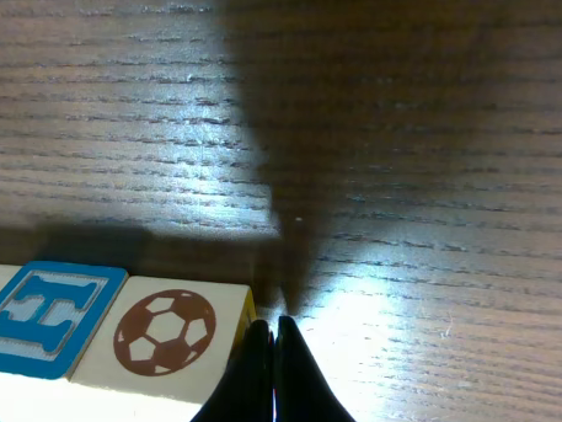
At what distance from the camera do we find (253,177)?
75mm

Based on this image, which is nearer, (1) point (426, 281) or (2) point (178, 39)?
(2) point (178, 39)

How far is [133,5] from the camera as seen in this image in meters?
0.059

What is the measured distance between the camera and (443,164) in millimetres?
67

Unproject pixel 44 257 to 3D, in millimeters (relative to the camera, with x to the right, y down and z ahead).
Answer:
(-61, 12, 101)

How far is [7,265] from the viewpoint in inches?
4.15

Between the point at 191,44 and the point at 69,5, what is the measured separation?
0.020m

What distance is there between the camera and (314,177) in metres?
0.073

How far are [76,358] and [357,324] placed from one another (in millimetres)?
62

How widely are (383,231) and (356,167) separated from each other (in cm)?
1.5

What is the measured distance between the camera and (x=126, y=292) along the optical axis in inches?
3.66

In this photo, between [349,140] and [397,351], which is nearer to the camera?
[349,140]

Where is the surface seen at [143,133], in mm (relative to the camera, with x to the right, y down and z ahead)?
(-25, -14, 73)

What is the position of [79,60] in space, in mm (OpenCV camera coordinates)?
(-34, -25, 66)

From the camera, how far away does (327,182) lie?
73 mm

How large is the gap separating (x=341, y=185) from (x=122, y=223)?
0.162 feet

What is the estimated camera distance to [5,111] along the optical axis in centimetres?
7.4

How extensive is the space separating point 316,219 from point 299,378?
0.095ft

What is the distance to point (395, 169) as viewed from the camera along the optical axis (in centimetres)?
6.9

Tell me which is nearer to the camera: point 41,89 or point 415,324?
point 41,89

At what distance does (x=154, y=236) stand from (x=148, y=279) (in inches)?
0.52
